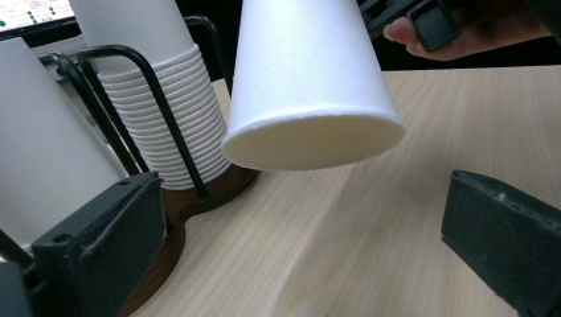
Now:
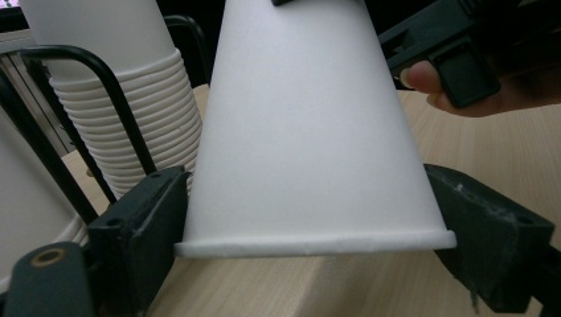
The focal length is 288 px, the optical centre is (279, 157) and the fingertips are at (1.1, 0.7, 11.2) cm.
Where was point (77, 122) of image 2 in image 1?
[119, 108]
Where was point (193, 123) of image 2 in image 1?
[212, 106]
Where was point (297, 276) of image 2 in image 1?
[305, 222]
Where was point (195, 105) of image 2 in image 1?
[212, 91]
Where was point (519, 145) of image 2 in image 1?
[506, 104]
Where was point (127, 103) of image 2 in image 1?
[161, 89]
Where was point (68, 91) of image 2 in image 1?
[113, 83]
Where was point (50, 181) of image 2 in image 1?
[107, 148]
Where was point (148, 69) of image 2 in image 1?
[174, 60]
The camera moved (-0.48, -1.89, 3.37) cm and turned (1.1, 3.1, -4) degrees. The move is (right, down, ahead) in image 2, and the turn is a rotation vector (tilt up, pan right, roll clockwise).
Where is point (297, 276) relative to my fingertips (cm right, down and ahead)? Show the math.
In image 1: (305, 222)
Lens distortion: small
With the camera's turn undone = (305, 222) rotated by (-1.1, -3.1, 4) degrees = (285, 229)
Shift in y = 229 - 276 = -47 px
Pixels from centre = 229 - 157 = 72 px
Depth = (focal length * move down - pixels from centre * move ahead) / shift = (288 * (-1.89) - 72 * 3.37) / (-47) = (-544.32 - 242.64) / (-47) = -786.96 / (-47) = 16.7 cm
Right of the camera = (x - centre x) * depth / focal length = (297 - 279) * 16.7 / 288 = 1.0 cm
Down from the camera = (y - centre y) * depth / focal length = (276 - 157) * 16.7 / 288 = 6.9 cm
Offset = (right, down, depth) - fingertips = (1.0, 6.9, 16.7) - (1.1, 0.7, 11.2) = (-0.1, 6.2, 5.5) cm
Between the fingers? no
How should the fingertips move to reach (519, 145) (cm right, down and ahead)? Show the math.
In image 1: (506, 104)
Lens distortion: small
With the camera's turn undone = (506, 104) rotated by (-1.1, -3.1, 4) degrees = (484, 126)
Shift in x = 484 - 519 = -35 px
Pixels from centre = 484 - 279 = 205 px
Depth = (focal length * move right - pixels from centre * move ahead) / shift = (288 * (-0.48) - 205 * 3.37) / (-35) = (-138.24 - 690.85) / (-35) = -829.09 / (-35) = 23.7 cm
Right of the camera: about 20.0 cm
Down from the camera: about -1.0 cm
Offset = (right, down, depth) - fingertips = (20.0, -1.0, 23.7) - (1.1, 0.7, 11.2) = (18.9, -1.7, 12.5) cm
Between the fingers? no
